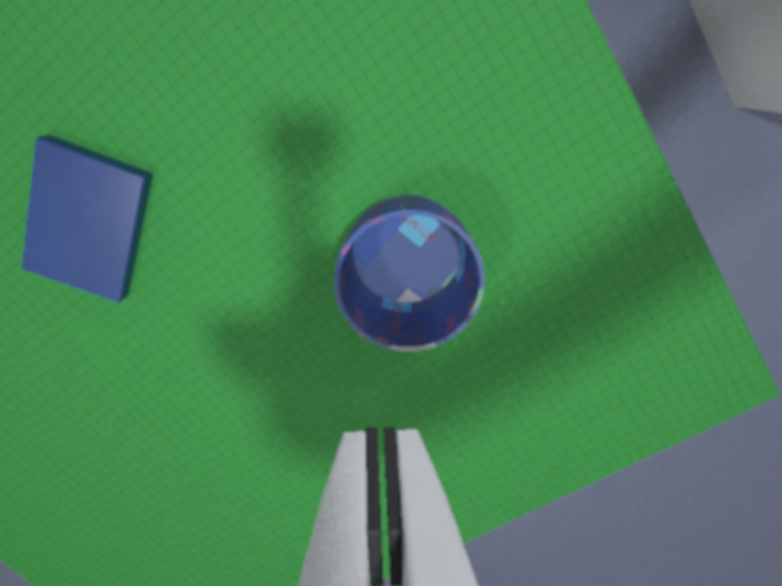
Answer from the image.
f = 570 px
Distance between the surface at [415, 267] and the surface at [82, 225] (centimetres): 25
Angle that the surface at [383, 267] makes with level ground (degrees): 0
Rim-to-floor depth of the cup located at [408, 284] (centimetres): 7
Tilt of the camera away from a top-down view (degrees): 21
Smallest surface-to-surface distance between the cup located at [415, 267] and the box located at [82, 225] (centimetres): 15
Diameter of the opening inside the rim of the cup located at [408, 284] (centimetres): 9
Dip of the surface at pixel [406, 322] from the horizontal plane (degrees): 86
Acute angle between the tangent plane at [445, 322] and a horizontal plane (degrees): 88
